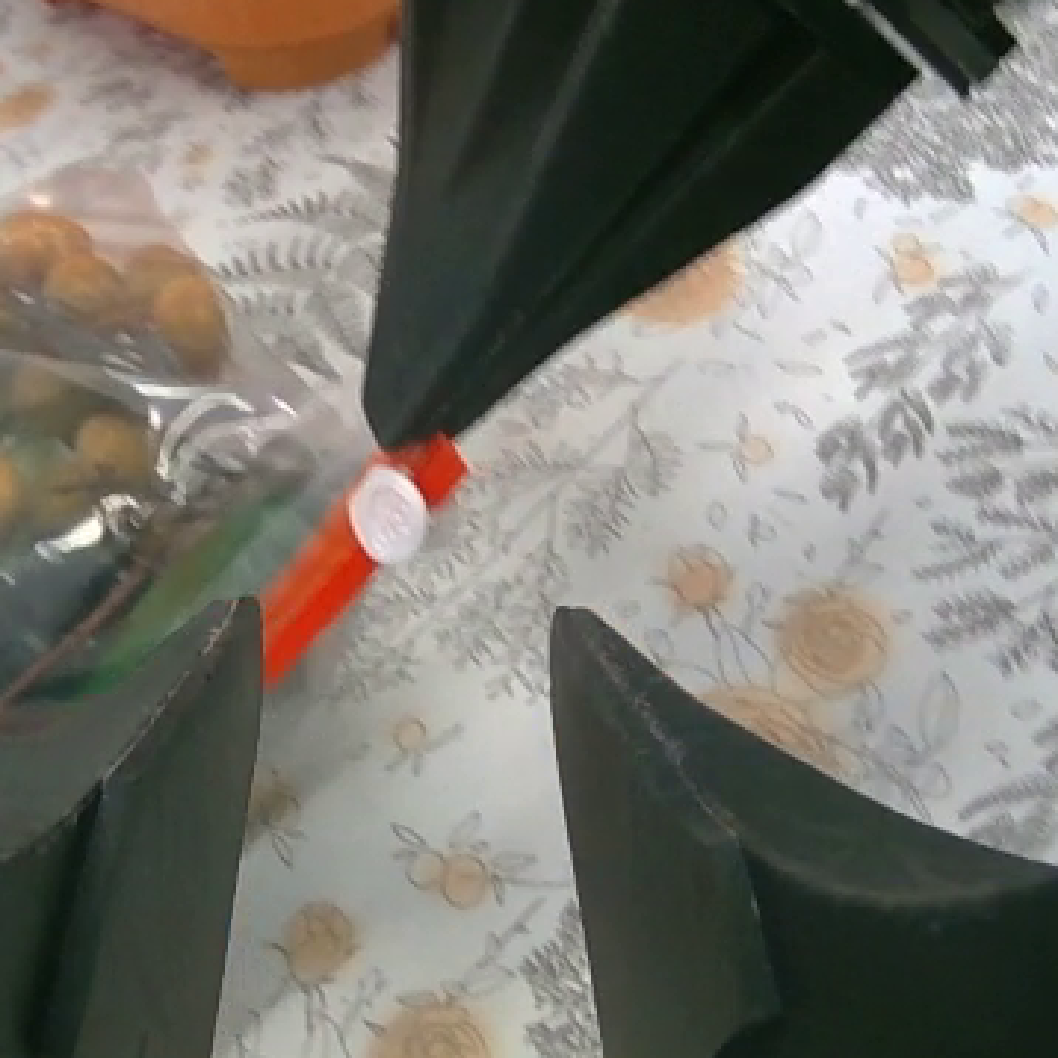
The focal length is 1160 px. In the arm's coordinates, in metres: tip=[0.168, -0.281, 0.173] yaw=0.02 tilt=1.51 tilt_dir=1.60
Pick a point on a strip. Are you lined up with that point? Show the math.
Strip: at (335, 571)
Where the gripper would land if lowered vertically: (492, 955)
Error right in the picture: about -0.014 m
Error up in the picture: about 0.025 m
Picture right, in the arm's axes = (cos(yaw), sin(yaw)) = (cos(0.02), sin(0.02)) = (1.000, 0.020)
Picture up, in the arm's axes = (-sin(yaw), cos(yaw)) = (-0.020, 1.000)
Move = error right * picture right + error up * picture up = -0.014 * (1.000, 0.020) + 0.025 * (-0.020, 1.000) = (-0.015, 0.025) m
New position = tip + move = (0.168, -0.281) + (-0.015, 0.025) = (0.153, -0.256) m
Distance to move = sqrt((-0.015)^2 + 0.025^2) = 0.029 m
Lined up (within 0.02 m)? 0.029 >= 0.02, so no
